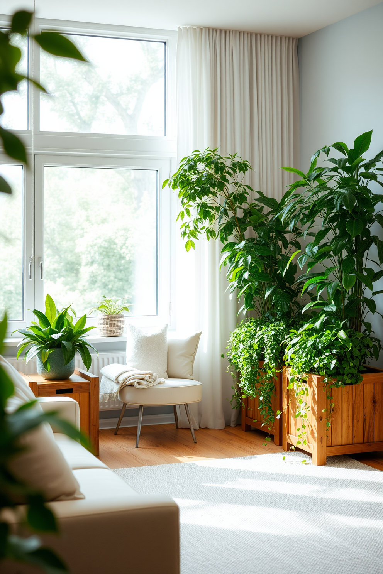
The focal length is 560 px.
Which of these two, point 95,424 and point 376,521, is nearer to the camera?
point 376,521

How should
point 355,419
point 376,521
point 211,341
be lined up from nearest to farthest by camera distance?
point 376,521 → point 355,419 → point 211,341

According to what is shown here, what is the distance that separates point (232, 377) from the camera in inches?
177

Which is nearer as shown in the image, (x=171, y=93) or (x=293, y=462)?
(x=293, y=462)

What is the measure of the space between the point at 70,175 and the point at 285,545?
3.15 m

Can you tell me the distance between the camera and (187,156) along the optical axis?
4379mm

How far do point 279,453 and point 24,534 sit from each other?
108 inches

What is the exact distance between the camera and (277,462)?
139 inches

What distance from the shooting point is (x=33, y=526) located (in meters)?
0.38

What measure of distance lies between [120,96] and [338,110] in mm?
1736

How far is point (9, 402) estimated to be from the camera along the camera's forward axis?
1691mm

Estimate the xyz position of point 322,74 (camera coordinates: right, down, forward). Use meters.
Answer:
(1.04, -1.69, 4.45)

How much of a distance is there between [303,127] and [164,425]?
8.95ft

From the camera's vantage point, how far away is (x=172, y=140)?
15.0 ft

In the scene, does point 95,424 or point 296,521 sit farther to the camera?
point 95,424

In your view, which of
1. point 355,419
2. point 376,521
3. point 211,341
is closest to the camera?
point 376,521

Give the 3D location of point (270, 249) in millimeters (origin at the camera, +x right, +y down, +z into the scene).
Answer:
(570, -273, 4016)

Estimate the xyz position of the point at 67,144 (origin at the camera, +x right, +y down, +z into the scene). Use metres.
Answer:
(-0.96, -1.10, 4.32)

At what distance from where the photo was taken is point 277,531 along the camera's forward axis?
2512mm

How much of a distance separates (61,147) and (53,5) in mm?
983

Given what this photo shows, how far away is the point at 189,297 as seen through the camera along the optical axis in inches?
174

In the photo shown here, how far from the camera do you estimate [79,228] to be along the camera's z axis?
14.6 feet

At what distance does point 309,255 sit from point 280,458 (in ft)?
4.35
